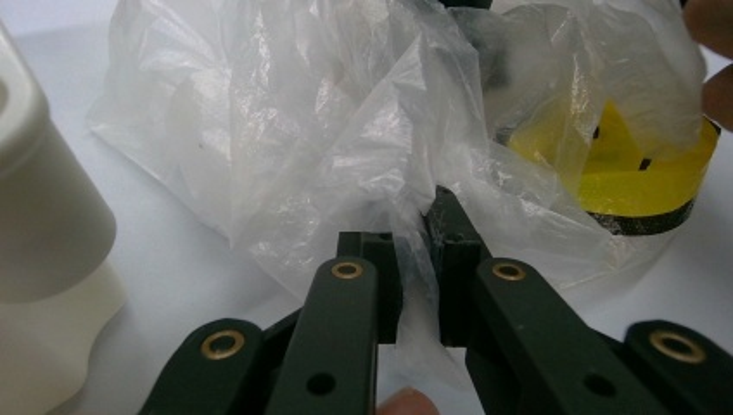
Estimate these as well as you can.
Operator: please estimate depth for the spot at pixel (125, 248)
In m, please.
Robot: Around 0.120 m
Operator: please estimate depth for the spot at pixel (28, 38)
In m, please.
Robot: Around 0.174 m
Operator: please estimate depth for the spot at pixel (673, 246)
In m, please.
Robot: Around 0.148 m
